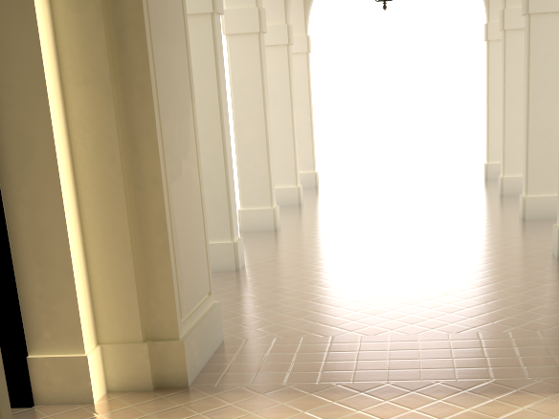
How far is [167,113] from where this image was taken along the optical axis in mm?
7425

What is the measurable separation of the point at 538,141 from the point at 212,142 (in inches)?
252

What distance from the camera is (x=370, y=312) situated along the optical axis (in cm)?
949

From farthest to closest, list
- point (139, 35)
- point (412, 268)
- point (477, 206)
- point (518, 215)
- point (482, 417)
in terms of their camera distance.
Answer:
point (477, 206), point (518, 215), point (412, 268), point (139, 35), point (482, 417)

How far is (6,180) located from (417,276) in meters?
6.01

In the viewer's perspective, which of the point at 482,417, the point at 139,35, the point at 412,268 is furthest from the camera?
the point at 412,268

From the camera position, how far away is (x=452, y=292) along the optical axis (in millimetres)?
10202

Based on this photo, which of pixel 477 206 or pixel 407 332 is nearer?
pixel 407 332

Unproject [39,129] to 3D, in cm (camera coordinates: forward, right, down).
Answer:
(681, -185, -60)

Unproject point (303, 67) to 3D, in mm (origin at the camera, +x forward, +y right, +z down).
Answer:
(23462, 677, -3730)

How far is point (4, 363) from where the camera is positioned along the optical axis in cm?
701

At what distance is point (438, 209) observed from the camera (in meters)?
17.8

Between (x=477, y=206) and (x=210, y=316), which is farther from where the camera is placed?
(x=477, y=206)

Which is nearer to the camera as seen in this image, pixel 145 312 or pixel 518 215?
pixel 145 312

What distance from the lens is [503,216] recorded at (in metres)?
16.2

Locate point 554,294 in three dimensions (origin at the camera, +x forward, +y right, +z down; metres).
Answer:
(9.75, 3.25, 0.99)

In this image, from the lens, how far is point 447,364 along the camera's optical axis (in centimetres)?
740

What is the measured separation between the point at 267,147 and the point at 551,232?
545 cm

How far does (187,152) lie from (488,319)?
362 cm

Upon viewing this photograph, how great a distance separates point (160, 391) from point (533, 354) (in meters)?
3.41

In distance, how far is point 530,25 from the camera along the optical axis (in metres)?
15.2

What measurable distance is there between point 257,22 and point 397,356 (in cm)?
942

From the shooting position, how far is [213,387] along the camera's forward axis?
284 inches
